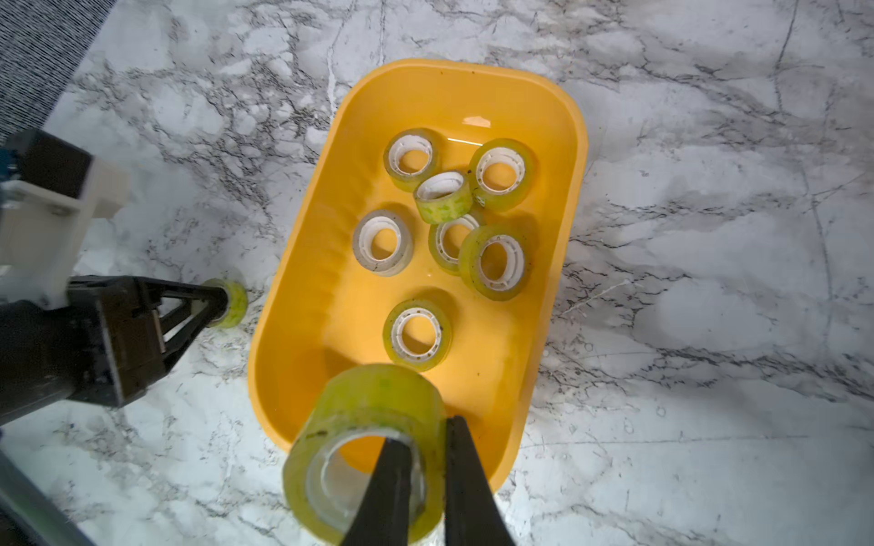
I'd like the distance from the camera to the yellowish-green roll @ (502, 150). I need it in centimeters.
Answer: The camera is 23.2 centimeters from the yellowish-green roll @ (502, 150).
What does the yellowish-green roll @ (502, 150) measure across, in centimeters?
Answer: Close to 4.8 centimeters.
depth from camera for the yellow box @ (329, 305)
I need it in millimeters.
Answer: Approximately 247 millimeters.
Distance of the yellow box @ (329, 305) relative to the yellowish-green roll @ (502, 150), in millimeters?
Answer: About 176 millimeters apart.
